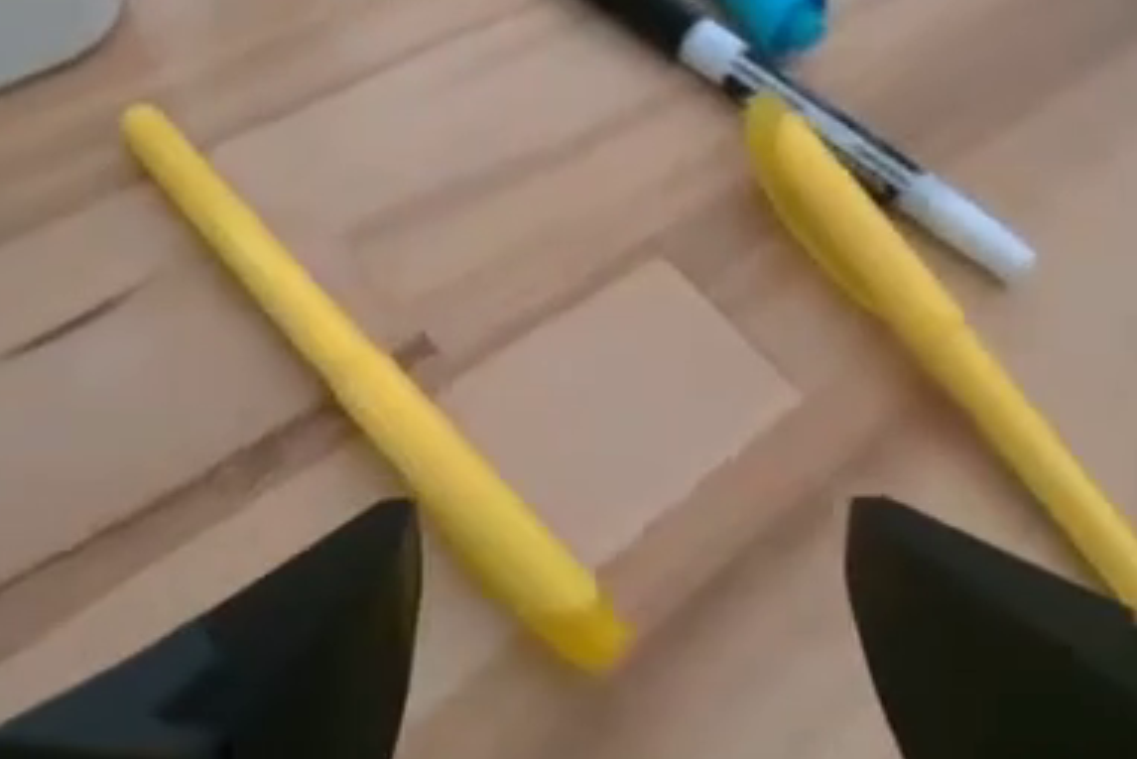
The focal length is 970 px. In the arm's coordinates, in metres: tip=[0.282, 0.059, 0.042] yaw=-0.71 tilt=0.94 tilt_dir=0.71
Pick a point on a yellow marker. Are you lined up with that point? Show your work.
Yellow marker: at (519, 561)
Spot straight below the gripper: (570, 654)
Error right in the picture: about -0.008 m
Error up in the picture: about 0.011 m
Picture right, in the arm's axes = (cos(yaw), sin(yaw)) = (cos(-0.71), sin(-0.71)) = (0.758, -0.652)
Picture up, in the arm's axes = (-sin(yaw), cos(yaw)) = (0.652, 0.758)
Move = error right * picture right + error up * picture up = -0.008 * (0.758, -0.652) + 0.011 * (0.652, 0.758) = (0.001, 0.014) m
Goal = tip + move = (0.282, 0.059) + (0.001, 0.014) = (0.283, 0.073) m
Distance to move = sqrt(0.001^2 + 0.014^2) = 0.014 m
Lined up (within 0.02 m)? 0.014 < 0.02, so yes
